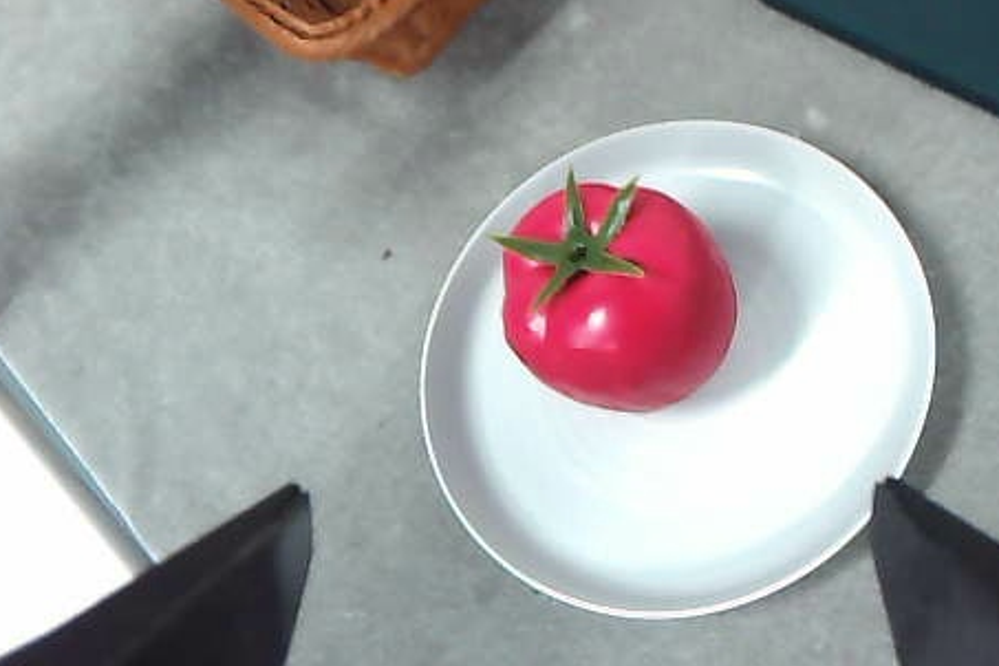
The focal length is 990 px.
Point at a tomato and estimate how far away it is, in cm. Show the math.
Position in the image: (620, 301)
Edge pixels: (533, 206), (698, 387)
Size in pixels = √((698 − 533)² + (387 − 206)²) = 245 px
Real size ≈ 8.3 cm
Depth = focal length × real size / size in pixels = 990 × 8.3 / 245 = 33.5 cm
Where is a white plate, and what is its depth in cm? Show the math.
Position in the image: (693, 508)
Edge pixels: (422, 369), (933, 369)
Size in pixels = 933 − 422 = 511 px
Real size ≈ 18.5 cm
Depth = focal length × real size / size in pixels = 990 × 18.5 / 511 = 35.8 cm
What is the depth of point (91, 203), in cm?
50.4
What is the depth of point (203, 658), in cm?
9.5
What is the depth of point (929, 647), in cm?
10.5
